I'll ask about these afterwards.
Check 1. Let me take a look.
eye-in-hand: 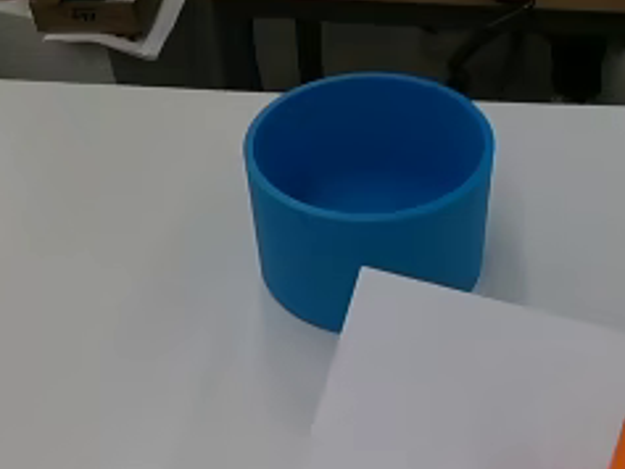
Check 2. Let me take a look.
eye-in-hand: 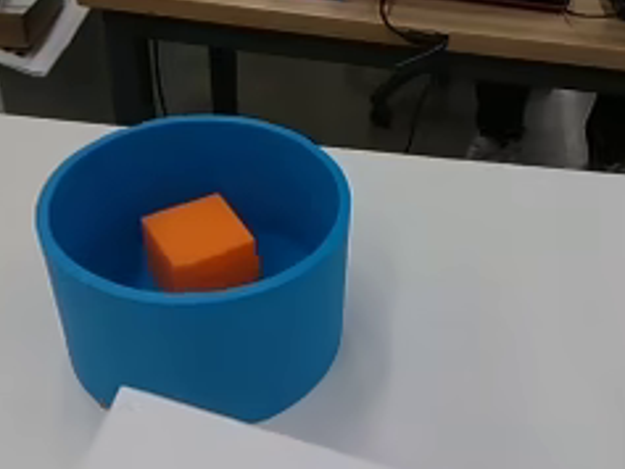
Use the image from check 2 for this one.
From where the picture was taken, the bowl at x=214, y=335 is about 39.6 cm away.
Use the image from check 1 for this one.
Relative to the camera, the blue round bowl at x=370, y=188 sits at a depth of 63.7 cm.
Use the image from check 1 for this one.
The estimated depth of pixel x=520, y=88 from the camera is 229.2 cm.
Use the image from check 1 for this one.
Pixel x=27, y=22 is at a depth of 161.8 cm.
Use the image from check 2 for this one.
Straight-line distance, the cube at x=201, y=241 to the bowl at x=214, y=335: 8.4 cm.
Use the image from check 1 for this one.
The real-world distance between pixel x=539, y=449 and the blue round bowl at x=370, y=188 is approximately 35.1 cm.
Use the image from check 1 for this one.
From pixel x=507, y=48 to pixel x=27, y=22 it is 143.5 cm.
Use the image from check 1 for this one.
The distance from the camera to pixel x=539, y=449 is 30.9 cm.
